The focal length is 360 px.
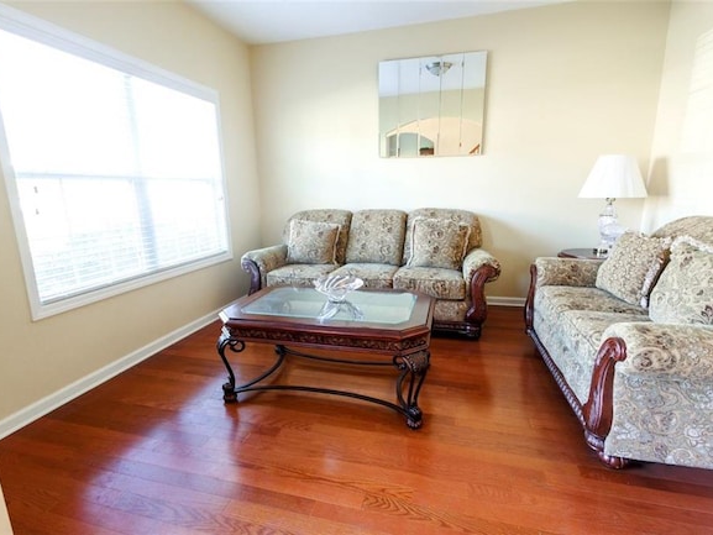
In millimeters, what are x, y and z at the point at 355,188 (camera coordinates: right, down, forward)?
(-11, -821, 3746)

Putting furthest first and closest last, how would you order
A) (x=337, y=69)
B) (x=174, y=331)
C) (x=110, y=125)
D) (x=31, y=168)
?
(x=337, y=69) > (x=174, y=331) > (x=110, y=125) > (x=31, y=168)

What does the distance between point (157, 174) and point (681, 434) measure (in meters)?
3.36

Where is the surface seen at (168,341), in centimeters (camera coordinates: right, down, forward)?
(-146, 58, 282)

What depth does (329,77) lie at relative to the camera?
11.8ft

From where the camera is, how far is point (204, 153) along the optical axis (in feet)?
10.6

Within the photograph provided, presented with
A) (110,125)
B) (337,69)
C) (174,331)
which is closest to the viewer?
(110,125)

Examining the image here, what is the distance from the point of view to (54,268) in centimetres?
204

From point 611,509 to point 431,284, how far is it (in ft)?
5.43

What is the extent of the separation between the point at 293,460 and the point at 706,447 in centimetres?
165

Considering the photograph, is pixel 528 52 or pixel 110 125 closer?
pixel 110 125

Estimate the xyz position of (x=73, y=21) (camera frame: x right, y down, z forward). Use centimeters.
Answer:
(-159, -139, 205)

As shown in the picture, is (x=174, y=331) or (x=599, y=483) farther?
(x=174, y=331)

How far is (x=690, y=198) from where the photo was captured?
2.53 meters

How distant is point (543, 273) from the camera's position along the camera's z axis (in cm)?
251

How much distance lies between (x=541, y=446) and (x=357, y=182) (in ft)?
9.22

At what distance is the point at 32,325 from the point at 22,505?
36.0 inches

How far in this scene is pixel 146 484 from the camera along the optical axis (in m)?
1.49

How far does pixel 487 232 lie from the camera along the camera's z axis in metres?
3.48

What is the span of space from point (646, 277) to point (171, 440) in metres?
2.64

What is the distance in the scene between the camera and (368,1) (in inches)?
113

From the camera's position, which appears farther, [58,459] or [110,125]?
[110,125]

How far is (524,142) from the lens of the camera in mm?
3236
